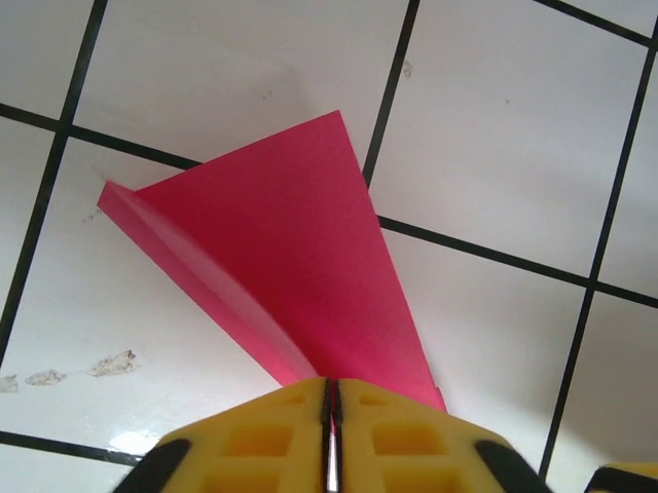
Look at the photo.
how far is the surface at (525, 427) from the paper plane seen at (288, 266) in real life
In m, please.
0.11 metres
At what distance from the camera does the paper plane seen at (288, 266) appear (m)?
0.14 metres
What's the distance from my viewpoint to the surface at (525, 427) (m)?
0.16 metres
Find the depth of the surface at (94, 181). In m, please.
0.13 metres
How far does the camera sit from the surface at (170, 17) (m)?
0.13 metres
The surface at (373, 175) — depth (m)?
0.15 metres
